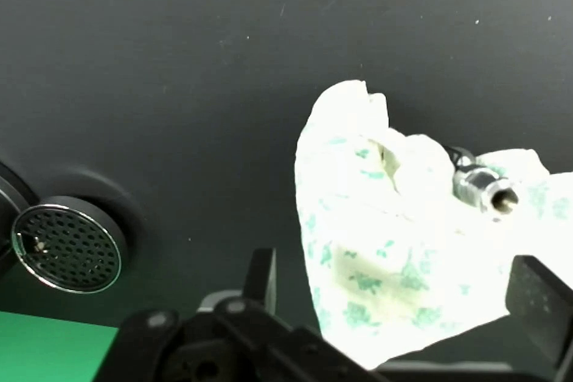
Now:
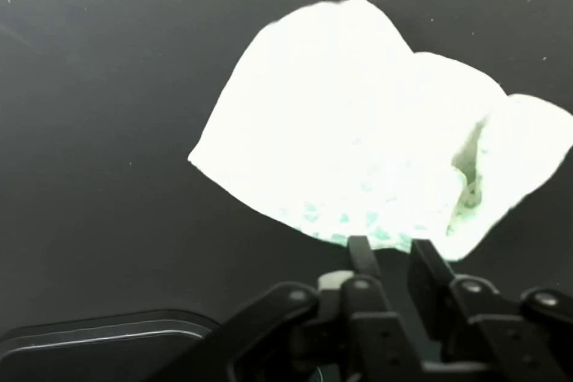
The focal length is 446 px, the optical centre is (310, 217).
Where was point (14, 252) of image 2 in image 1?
out of view
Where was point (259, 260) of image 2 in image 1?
[73, 108]
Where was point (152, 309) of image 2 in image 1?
out of view
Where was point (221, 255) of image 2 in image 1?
[27, 89]
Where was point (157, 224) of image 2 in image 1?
out of view
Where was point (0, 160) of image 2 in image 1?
out of view
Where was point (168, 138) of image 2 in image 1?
out of view
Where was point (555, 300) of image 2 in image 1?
on the gripper
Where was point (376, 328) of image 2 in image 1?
on the gripper
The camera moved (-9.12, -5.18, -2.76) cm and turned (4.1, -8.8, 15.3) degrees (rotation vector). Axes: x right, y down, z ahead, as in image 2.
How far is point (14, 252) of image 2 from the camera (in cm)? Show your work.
Match in image 1: out of view, so can't triangulate
Estimated depth ≈ 39.7 cm
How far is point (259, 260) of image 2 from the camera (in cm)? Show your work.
Match in image 1: (73, 108)
Lens distortion: small
With the camera's turn undone = (73, 108) rotated by (-4.1, 8.8, -15.3) degrees = (142, 199)
Shift in x = 142 − 259 = -117 px
Pixels from centre = 142 − 310 = -168 px
Depth = (focal length × move right − pixels from centre × move ahead) ÷ shift = (446 × (-9.12) − (-168) × (-2.76)) ÷ (-117) = (-4067.52 − 463.68) ÷ (-117) = -4531.2 ÷ (-117) = 38.7 cm
